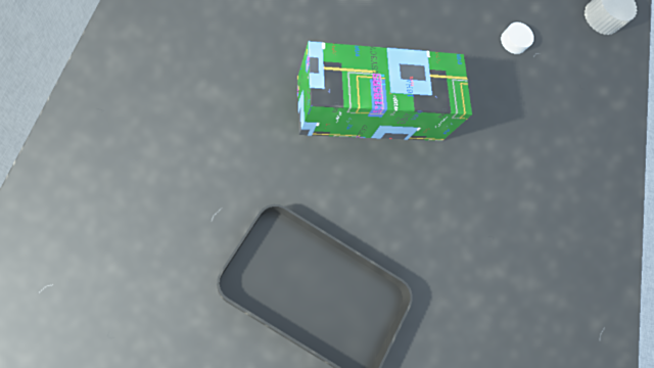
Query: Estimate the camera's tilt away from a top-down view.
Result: Approx. 21 degrees
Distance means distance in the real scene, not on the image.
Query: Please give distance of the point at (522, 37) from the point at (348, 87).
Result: Approx. 21.7 centimeters
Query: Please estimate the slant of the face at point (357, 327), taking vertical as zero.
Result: Approx. 90 degrees
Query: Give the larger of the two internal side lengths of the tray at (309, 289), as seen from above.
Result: Approx. 13.1 centimeters
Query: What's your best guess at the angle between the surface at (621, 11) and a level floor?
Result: Approx. 0 degrees
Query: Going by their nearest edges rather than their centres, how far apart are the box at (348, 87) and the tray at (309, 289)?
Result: Approx. 6.8 centimeters
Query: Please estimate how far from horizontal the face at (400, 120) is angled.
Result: Approx. 90 degrees
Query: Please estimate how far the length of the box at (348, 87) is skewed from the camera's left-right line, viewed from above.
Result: Approx. 2 degrees
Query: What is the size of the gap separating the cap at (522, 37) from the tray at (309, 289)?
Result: Approx. 26.1 centimeters
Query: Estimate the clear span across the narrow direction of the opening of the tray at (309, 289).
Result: Approx. 7.7 centimeters
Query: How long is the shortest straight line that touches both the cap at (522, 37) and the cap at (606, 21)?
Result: Approx. 8.4 centimeters
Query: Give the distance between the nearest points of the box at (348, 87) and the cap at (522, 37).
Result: Approx. 9.3 centimeters
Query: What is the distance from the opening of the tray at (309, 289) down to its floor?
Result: Approx. 1.6 centimeters
